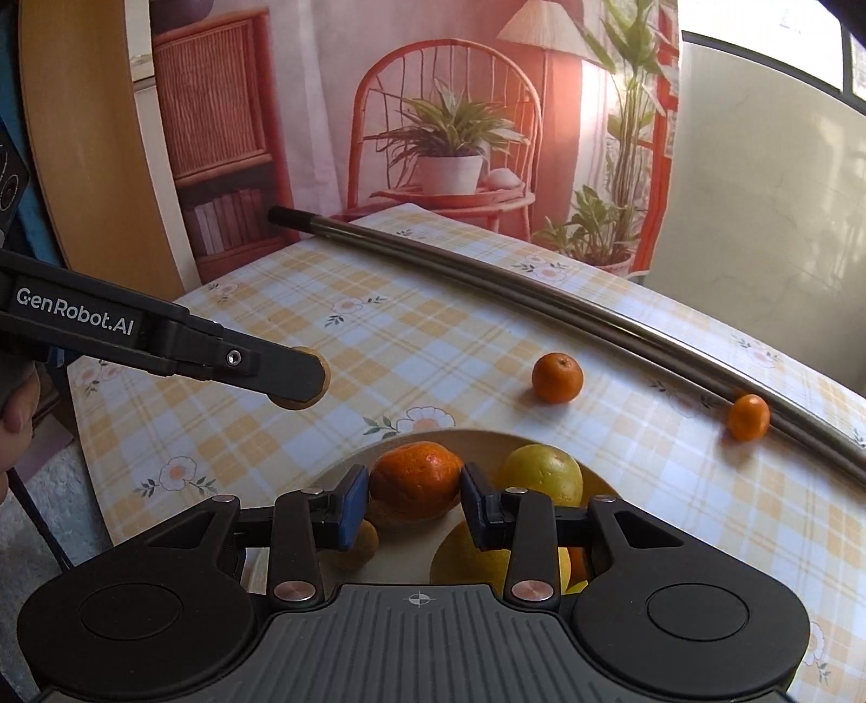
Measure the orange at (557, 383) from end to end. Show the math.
Physical size ≈ 3.6 cm
Edge pixels: (557, 352), (557, 403)
Apparent size = 403 - 352 = 51 px
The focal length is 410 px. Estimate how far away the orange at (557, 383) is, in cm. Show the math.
Distance = focal length × physical size / apparent size = 410 × 3.6 / 51 = 28.9 cm
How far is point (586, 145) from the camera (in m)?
0.777
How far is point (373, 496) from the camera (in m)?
0.138
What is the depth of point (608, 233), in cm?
95.2
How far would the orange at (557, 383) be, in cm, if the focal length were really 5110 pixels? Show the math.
Distance = focal length × physical size / apparent size = 5110 × 3.6 / 51 = 360.7 cm
